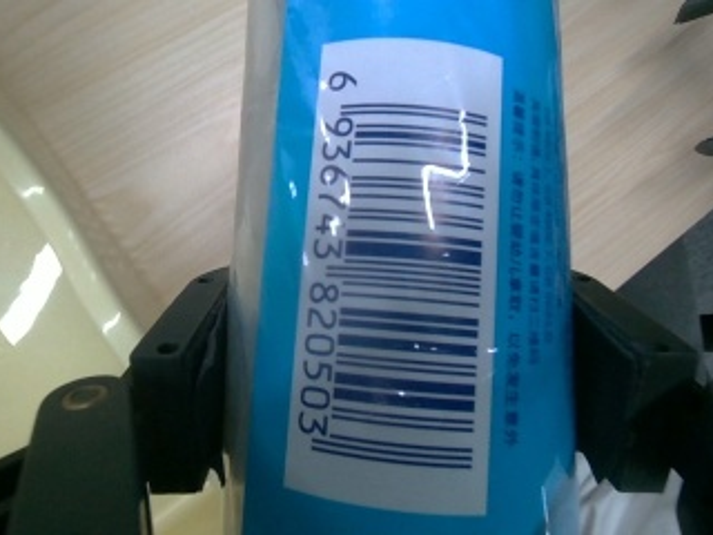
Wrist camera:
Query: Farther one, point column 602, row 25 or point column 203, row 393? Format: JSON
Result: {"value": "point column 602, row 25"}
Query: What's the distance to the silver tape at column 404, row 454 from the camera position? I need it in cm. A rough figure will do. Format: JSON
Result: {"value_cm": null}
